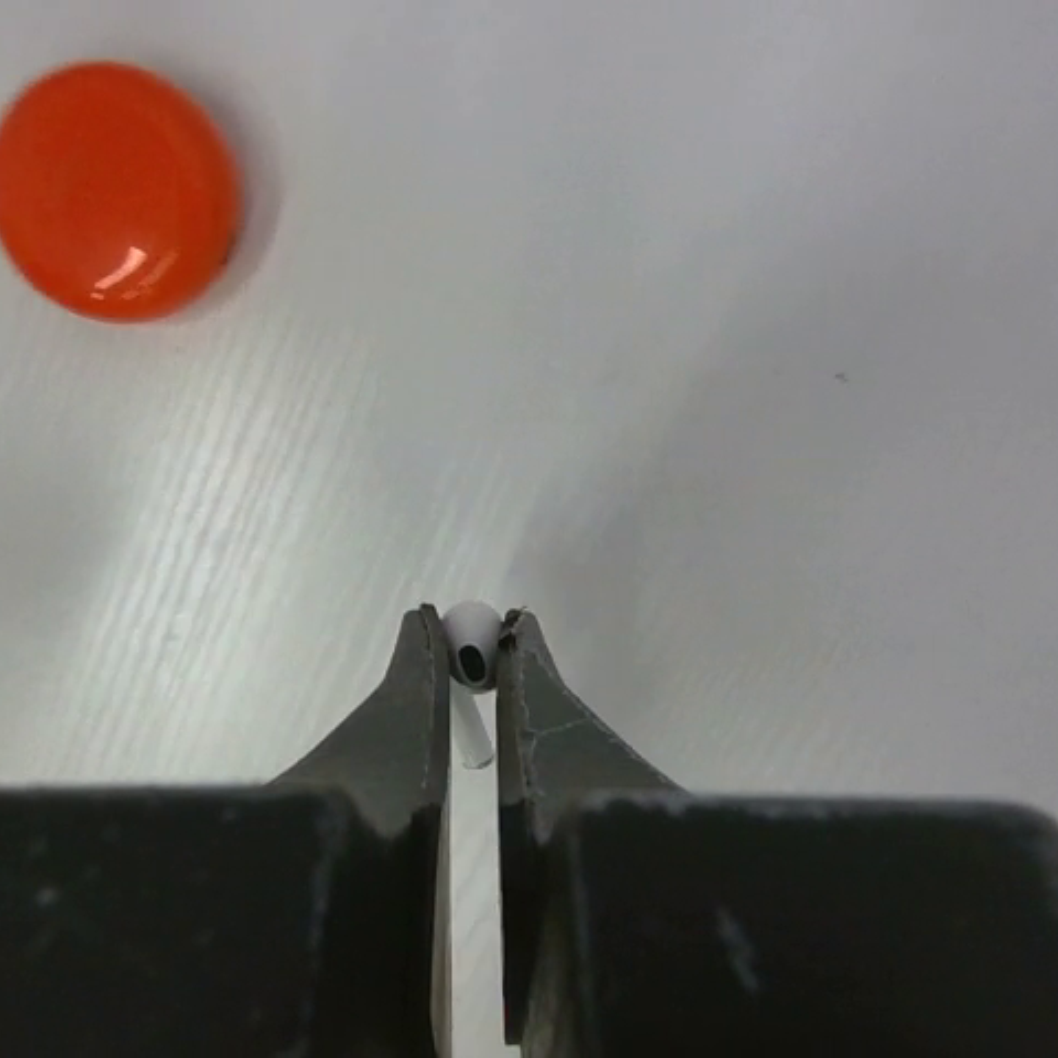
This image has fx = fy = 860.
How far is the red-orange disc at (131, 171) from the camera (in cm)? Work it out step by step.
Physical size: about 4.7 cm
Edges: (26, 277), (197, 106)
Apparent size = sqrt((197 - 26)^2 + (277 - 106)^2) = 242 px
Depth = focal length * physical size / apparent size = 860 * 4.7 / 242 = 16.7 cm
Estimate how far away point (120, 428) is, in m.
0.189
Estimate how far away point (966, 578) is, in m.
0.187
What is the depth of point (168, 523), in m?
0.192
